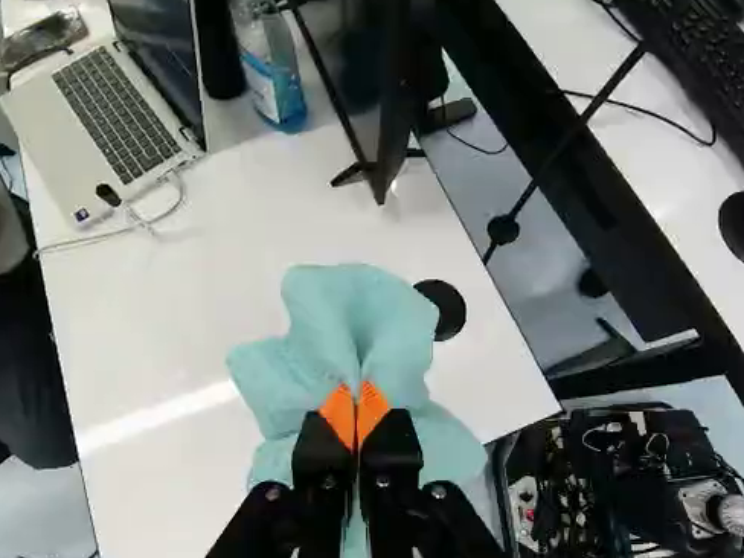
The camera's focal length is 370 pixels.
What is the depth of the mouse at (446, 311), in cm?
52.7
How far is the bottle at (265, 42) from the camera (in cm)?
48.4
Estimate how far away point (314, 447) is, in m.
0.132
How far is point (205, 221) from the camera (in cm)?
54.6
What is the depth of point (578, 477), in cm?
101.9
